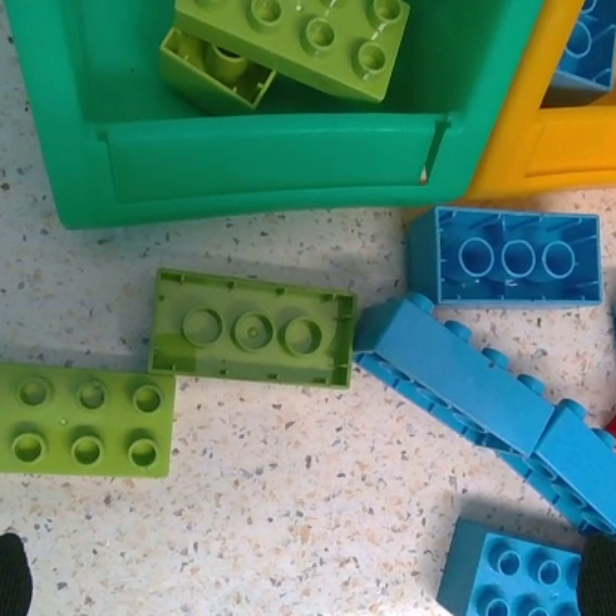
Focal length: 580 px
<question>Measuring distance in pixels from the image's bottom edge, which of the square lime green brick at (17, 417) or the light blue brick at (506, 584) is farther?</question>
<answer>the square lime green brick</answer>
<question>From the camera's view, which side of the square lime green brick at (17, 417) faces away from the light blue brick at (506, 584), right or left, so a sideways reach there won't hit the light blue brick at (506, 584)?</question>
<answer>left</answer>
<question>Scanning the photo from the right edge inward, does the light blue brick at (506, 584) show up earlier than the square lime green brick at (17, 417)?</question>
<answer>yes</answer>
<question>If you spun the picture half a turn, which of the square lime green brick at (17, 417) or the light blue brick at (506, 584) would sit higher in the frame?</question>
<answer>the light blue brick</answer>
